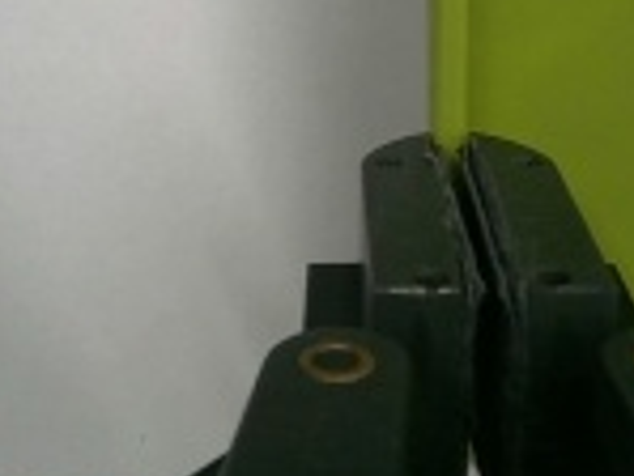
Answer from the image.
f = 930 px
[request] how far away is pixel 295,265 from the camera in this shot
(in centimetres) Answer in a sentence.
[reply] Pixel 295,265 has a depth from the camera of 15.1 cm.
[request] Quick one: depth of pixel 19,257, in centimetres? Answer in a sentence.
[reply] In camera coordinates, pixel 19,257 has a depth of 14.3 cm.
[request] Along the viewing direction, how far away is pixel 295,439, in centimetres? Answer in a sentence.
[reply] From the lens, pixel 295,439 is about 6.3 cm away.
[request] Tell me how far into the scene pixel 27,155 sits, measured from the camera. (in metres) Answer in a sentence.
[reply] Pixel 27,155 appears at a camera distance of 0.146 m.
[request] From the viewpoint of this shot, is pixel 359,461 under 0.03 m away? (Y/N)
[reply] N
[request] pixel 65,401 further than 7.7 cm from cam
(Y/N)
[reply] Y
